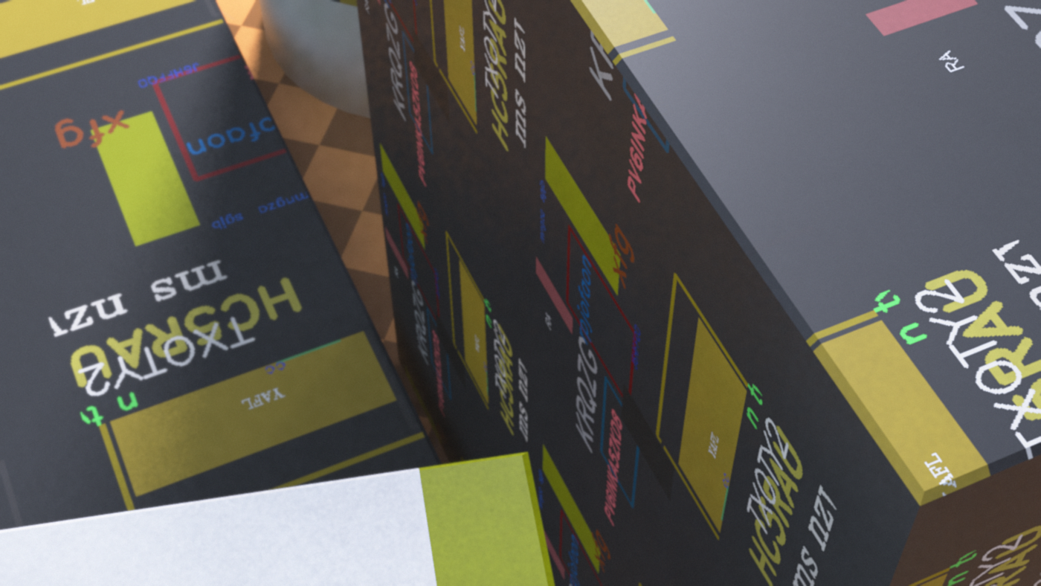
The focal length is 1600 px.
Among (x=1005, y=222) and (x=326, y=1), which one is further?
(x=326, y=1)

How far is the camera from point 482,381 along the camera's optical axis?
0.300m

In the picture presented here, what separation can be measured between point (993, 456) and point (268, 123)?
275 millimetres

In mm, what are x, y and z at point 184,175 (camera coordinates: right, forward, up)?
(-81, 384, 28)

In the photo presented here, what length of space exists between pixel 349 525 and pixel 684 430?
46 mm

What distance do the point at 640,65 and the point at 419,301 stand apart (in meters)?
0.161

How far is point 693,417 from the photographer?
19.4 cm

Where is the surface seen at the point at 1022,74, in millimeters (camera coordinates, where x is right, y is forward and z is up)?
(55, 176, 24)

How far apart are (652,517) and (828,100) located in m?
0.075

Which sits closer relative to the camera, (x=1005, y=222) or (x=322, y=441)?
(x=1005, y=222)

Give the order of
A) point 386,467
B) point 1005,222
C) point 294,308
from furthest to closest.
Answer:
point 294,308
point 386,467
point 1005,222

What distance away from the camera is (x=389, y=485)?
180 millimetres

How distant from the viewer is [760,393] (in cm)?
17.1

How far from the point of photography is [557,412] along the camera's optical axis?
10.05 inches

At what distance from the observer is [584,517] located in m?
0.262

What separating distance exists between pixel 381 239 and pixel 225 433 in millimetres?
83

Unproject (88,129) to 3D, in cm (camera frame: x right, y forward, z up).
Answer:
(-10.6, 39.3, 4.0)

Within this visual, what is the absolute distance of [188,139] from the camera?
391 mm

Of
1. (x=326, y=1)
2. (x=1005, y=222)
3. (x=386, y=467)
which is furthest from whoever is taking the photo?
(x=326, y=1)

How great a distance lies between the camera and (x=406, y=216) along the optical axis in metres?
0.315

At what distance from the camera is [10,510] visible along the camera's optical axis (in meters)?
0.328

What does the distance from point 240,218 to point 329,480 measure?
0.249 ft
